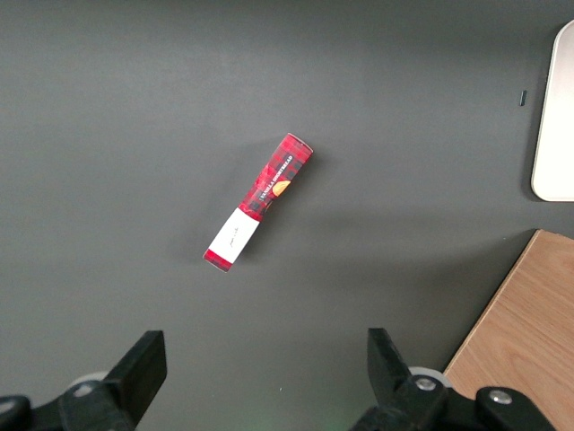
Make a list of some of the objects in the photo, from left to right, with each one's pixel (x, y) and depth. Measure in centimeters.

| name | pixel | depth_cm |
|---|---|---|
| red snack packet | [291, 153] | 46.4 |
| wooden board | [523, 340] | 51.4 |

